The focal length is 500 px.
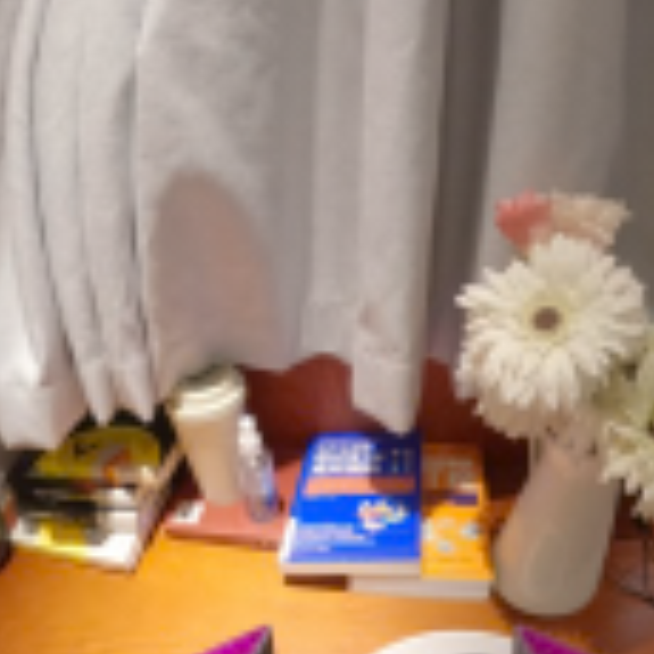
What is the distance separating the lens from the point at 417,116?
0.33m

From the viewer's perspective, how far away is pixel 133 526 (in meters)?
0.52

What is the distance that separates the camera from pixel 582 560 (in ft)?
1.27

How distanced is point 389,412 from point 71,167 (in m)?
0.35

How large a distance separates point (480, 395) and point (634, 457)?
0.398ft

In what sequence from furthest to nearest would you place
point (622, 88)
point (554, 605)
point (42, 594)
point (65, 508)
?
1. point (65, 508)
2. point (42, 594)
3. point (554, 605)
4. point (622, 88)

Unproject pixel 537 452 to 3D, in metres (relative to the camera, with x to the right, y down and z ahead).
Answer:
(0.210, 0.119, 0.454)

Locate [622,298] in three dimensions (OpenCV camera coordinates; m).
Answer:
(0.178, -0.026, 0.268)

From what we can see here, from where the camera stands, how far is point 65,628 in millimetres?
430

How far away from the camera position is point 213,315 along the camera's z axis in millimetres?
490

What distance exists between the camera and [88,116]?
340mm

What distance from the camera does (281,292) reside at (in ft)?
1.66

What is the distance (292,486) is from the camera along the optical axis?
588 millimetres

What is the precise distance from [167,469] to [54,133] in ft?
1.29

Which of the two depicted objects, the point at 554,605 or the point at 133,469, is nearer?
the point at 554,605

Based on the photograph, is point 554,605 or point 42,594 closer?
point 554,605

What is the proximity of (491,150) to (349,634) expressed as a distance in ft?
1.53

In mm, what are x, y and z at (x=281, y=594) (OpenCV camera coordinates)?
(-55, 278, 472)

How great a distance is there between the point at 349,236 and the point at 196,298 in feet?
0.55

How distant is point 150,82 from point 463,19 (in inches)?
10.40

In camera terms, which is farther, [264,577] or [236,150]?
[264,577]

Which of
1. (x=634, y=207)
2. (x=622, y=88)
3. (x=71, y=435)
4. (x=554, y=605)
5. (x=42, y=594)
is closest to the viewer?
(x=622, y=88)

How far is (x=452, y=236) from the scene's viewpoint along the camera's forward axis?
0.47 meters
